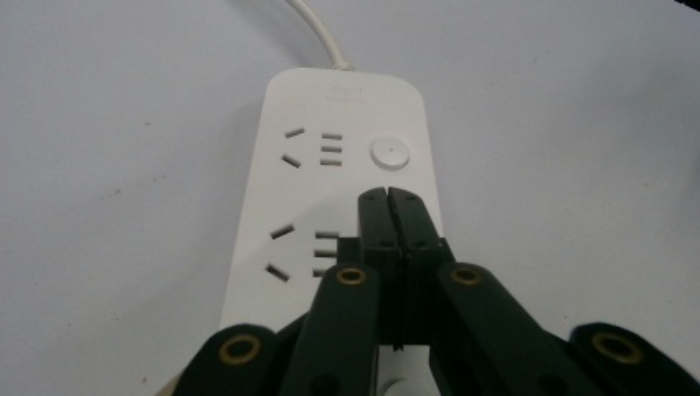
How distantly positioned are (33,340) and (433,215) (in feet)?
0.44

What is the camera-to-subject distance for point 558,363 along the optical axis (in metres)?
0.05

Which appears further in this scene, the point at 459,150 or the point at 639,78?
the point at 639,78

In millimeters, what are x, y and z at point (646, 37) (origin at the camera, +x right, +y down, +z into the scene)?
(220, -120, 264)

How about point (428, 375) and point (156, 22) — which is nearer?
point (428, 375)

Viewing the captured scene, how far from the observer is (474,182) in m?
0.17

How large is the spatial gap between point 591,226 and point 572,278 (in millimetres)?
32

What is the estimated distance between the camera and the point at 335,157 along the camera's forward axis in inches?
5.20

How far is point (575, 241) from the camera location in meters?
0.16

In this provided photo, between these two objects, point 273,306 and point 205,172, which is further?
point 205,172

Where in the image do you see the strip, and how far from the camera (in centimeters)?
(331, 164), 13.1 centimeters

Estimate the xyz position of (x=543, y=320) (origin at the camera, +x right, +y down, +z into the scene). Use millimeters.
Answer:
(76, 48, 139)

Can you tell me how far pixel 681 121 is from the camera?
21.5 centimetres

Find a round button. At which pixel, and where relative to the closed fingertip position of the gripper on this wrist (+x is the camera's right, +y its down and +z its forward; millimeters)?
(390, 154), offset (5, -24, 20)

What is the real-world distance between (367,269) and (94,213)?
0.413 feet

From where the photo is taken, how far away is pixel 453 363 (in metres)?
0.07

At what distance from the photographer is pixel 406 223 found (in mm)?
85

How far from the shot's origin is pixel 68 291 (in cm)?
12.5

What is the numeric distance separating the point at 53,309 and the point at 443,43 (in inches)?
9.43
